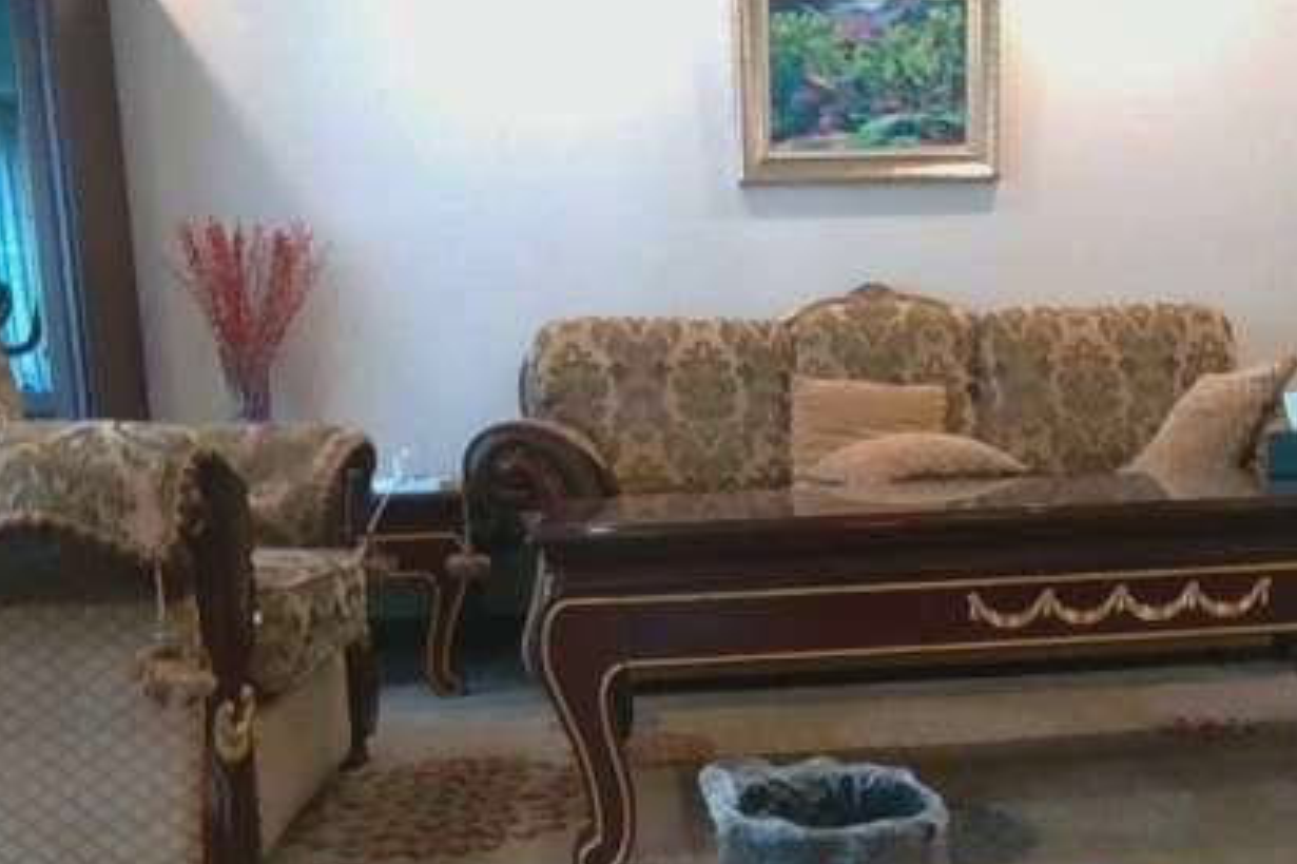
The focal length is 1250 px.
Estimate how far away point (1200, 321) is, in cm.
366.0
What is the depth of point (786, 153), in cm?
379.0
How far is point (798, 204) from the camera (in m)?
3.819
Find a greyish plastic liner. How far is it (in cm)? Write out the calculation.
Location: (820, 833)
Opposite edges: (716, 833), (947, 833)
Size in pixels = 947 - 716 = 231 px
Real size ≈ 22.6 cm
Distance = focal length * real size / size in pixels = 1250 * 22.6 / 231 = 122.3 cm
